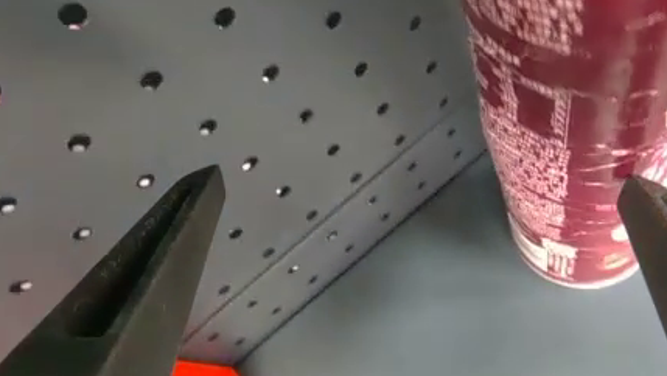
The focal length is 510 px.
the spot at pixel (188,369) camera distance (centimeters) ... 24.1
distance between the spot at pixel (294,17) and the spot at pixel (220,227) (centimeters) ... 8.3
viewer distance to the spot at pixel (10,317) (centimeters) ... 16.8
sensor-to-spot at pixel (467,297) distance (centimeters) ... 24.8
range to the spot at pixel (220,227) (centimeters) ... 19.4
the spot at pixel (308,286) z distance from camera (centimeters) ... 26.4
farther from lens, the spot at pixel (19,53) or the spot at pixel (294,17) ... spot at pixel (294,17)
